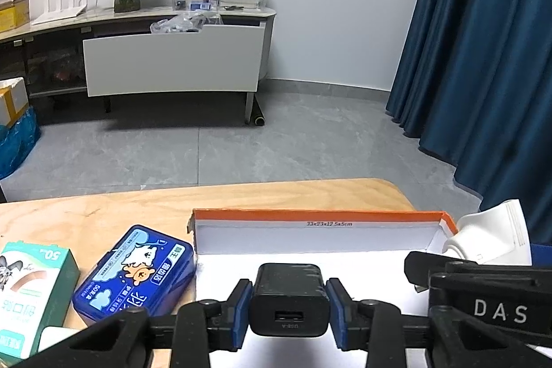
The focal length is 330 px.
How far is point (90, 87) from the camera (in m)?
0.945
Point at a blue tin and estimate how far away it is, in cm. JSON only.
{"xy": [134, 272], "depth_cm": 21.8}
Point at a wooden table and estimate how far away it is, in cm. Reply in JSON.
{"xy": [68, 214], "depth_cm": 29.0}
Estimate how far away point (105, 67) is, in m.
0.920
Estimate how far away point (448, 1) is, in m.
1.081
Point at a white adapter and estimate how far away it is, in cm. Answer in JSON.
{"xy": [494, 234], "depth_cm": 17.0}
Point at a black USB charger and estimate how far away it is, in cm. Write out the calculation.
Pixel: (289, 299)
Endpoints: (251, 299), (329, 301)
Apparent size = √((329 - 251)² + (301 - 299)²) = 78 px
Physical size ≈ 3.1 cm
Distance from the camera = focal length · physical size / apparent size = 330 · 3.1 / 78 = 13.1 cm
